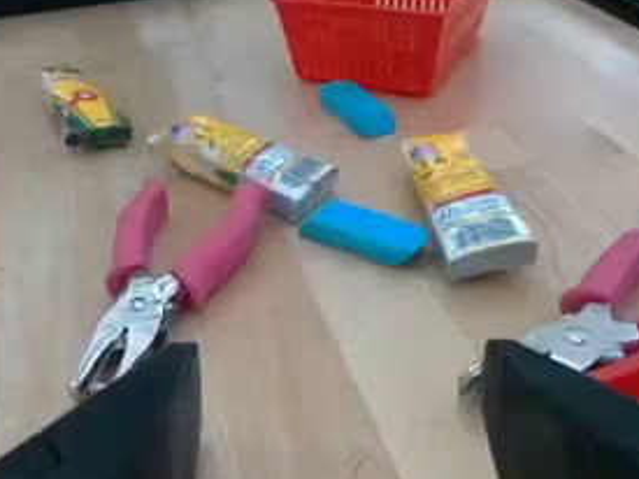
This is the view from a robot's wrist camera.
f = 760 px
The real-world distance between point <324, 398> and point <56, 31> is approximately 45 centimetres.
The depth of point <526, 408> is 9 centimetres.
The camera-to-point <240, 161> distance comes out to 36 centimetres.
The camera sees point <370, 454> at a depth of 24 centimetres.
